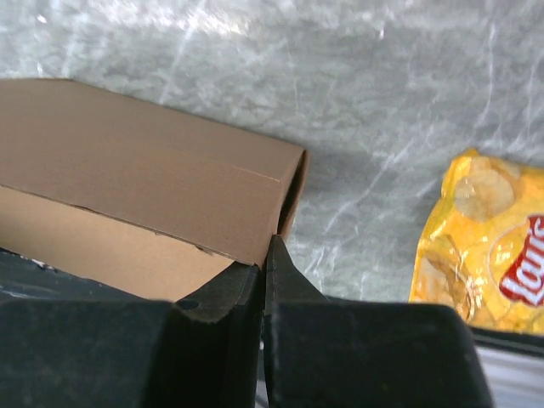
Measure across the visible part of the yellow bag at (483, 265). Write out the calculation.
Actual span ≈ 16.1 cm
Endpoints: (475, 325), (499, 159)
Span in pixels = √((499 - 475)² + (325 - 159)²) = 168 px
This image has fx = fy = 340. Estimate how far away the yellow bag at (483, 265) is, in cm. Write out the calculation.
Depth = focal length × actual span / span in pixels = 340 × 16.1 / 168 = 32.6 cm
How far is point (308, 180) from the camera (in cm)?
34.9
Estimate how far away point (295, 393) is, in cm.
2.9
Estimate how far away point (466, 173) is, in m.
0.302
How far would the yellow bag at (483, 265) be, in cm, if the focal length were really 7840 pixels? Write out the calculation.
Depth = focal length × actual span / span in pixels = 7840 × 16.1 / 168 = 751.3 cm
